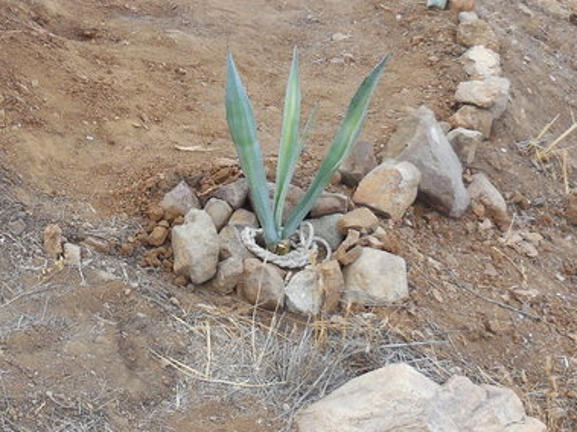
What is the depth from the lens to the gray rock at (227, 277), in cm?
214.5
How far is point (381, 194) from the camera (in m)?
2.473
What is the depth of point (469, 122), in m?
3.000
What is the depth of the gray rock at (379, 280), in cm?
211.3
